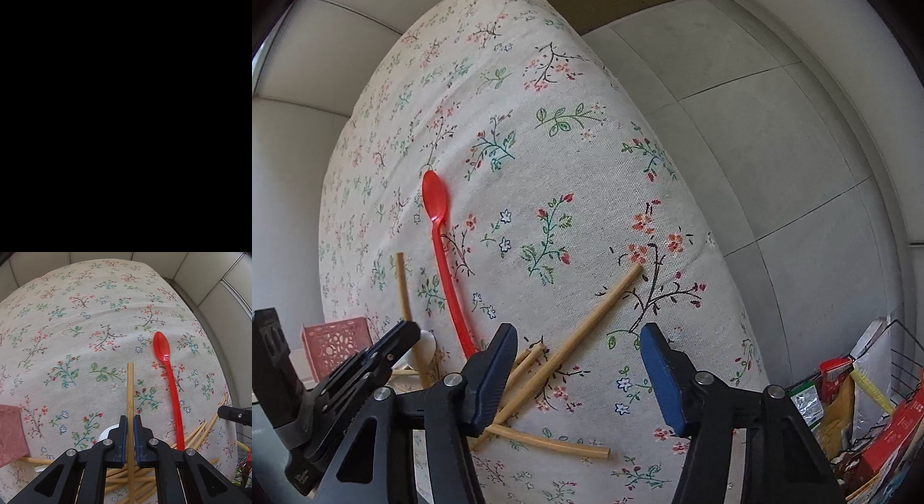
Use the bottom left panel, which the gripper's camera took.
If you measured from the camera, would the surface at (132, 372) or the surface at (233, 385) be closer? Tell me briefly.
The closer one is the surface at (132, 372).
Estimate the distance that separates the tabletop seen at (72, 329) and the surface at (132, 372). In centimeters, please. Tell me briefly.
About 12.0 cm, straight-line.
The tabletop seen at (72, 329) is how far from the camera? In centimeters, please. Tell me briefly.
I'd say 16.6 cm.
From where this photo was taken, how far away is the surface at (161, 315)? In centimeters, please. Tell me briefly.
Close to 20.2 cm.
Say the depth of the surface at (117, 323). In centimeters, please. Tell me briefly.
It's about 18.0 cm away.
